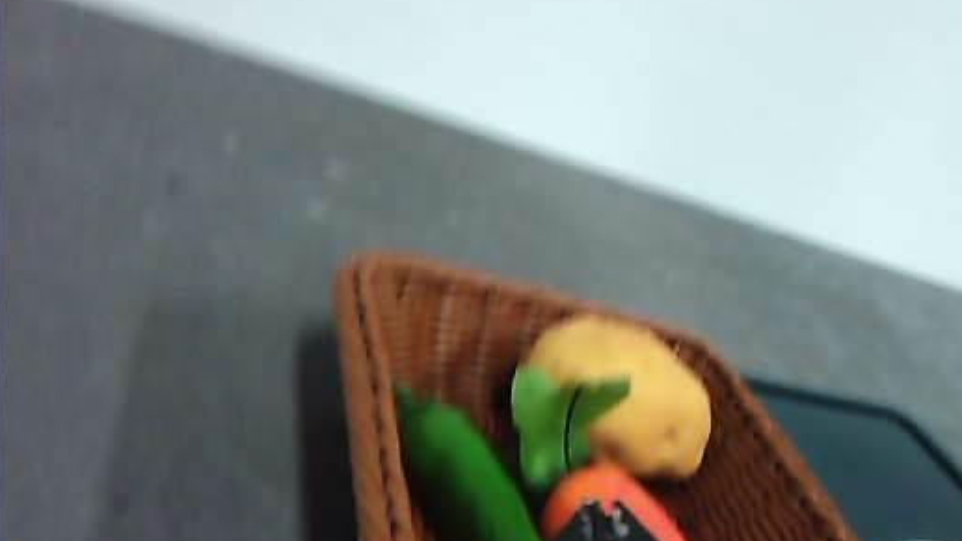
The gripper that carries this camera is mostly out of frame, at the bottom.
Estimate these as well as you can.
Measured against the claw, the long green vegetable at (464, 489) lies left.
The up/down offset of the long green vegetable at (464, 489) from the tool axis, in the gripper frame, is 2.7 in down.
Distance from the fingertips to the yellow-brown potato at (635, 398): 8.2 in.
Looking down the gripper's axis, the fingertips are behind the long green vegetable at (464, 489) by 5.4 in.
